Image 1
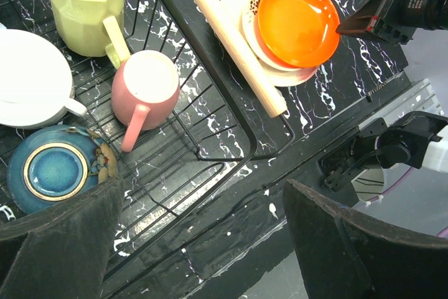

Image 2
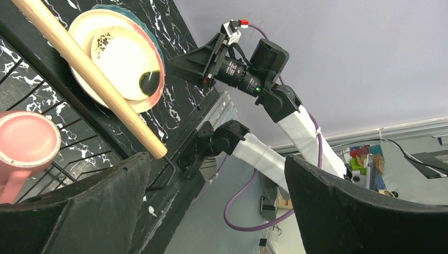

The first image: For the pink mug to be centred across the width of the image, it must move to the right.
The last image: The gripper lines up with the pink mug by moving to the left.
